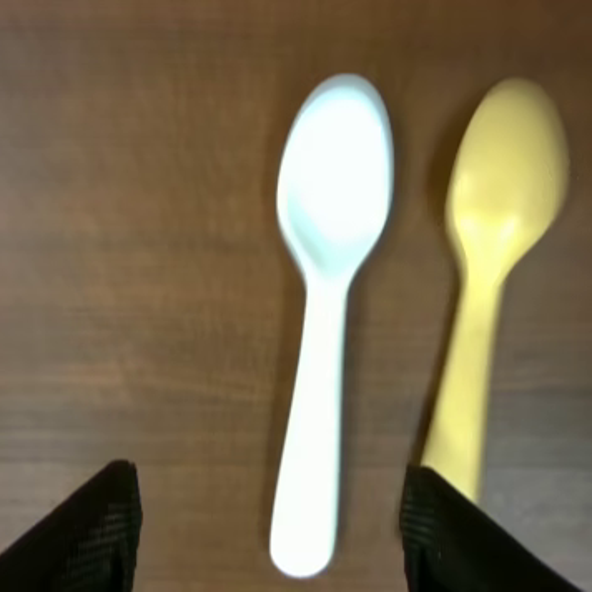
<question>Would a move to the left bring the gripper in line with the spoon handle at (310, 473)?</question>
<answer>Nope.</answer>
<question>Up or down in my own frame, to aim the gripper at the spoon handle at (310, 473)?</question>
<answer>Down.</answer>
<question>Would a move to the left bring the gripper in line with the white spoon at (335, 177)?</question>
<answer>Nope.</answer>
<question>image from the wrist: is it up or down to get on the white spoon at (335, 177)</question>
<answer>Up.</answer>
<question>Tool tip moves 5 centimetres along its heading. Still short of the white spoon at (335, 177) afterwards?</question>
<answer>Yep.</answer>
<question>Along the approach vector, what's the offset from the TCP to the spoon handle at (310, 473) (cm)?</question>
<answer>Roughly 6.2 centimetres.</answer>
